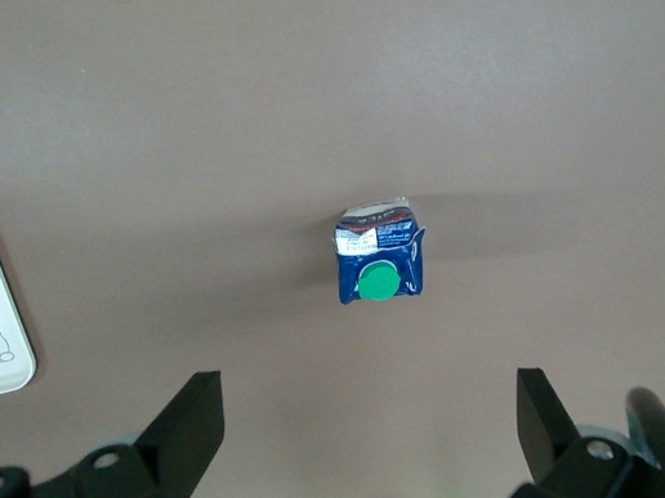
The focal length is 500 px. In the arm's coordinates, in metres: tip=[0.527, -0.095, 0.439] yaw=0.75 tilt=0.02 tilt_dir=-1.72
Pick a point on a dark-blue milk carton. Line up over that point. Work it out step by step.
Dark-blue milk carton: at (378, 238)
Where the gripper would land: (392, 230)
Error right in the image ≈ -0.012 m
Error up in the image ≈ -0.005 m
Image right, in the arm's axes = (cos(yaw), sin(yaw)) = (cos(0.75), sin(0.75)) = (0.732, 0.682)
Image up, in the arm's axes = (-sin(yaw), cos(yaw)) = (-0.682, 0.732)
Move = error right · image right + error up · image up = -0.012 · (0.732, 0.682) + (-0.005) · (-0.682, 0.732) = (-0.005, -0.012) m
Goal = tip + move = (0.527, -0.095) + (-0.005, -0.012) = (0.522, -0.107) m
Distance to move = √((-0.005)² + (-0.012)²) = 0.013 m
Lined up to begin with (within 0.02 m)? 0.013 < 0.02, so yes
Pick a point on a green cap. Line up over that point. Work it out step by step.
Green cap: at (378, 277)
Where the gripper would land: (392, 230)
Error right in the image ≈ -0.012 m
Error up in the image ≈ -0.037 m
Image right, in the arm's axes = (cos(yaw), sin(yaw)) = (cos(0.75), sin(0.75)) = (0.732, 0.682)
Image up, in the arm's axes = (-sin(yaw), cos(yaw)) = (-0.682, 0.732)
Move = error right · image right + error up · image up = -0.012 · (0.732, 0.682) + (-0.037) · (-0.682, 0.732) = (0.016, -0.035) m
Goal = tip + move = (0.527, -0.095) + (0.016, -0.035) = (0.543, -0.130) m
Distance to move = √(0.016² + (-0.035)²) = 0.038 m
Lined up to begin with (within 0.02 m)? 0.038 ≥ 0.02, so no
